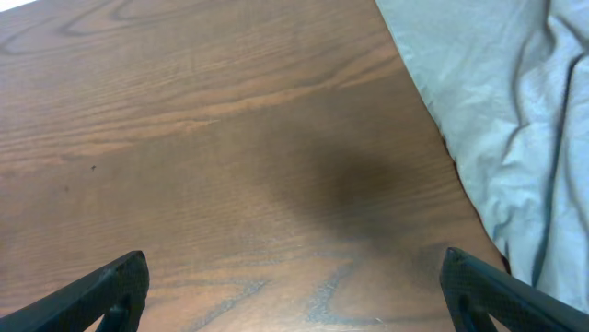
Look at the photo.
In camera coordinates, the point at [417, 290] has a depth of 243 mm.
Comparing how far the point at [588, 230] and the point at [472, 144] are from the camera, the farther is the point at [472, 144].
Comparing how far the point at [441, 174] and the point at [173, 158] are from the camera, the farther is the point at [173, 158].
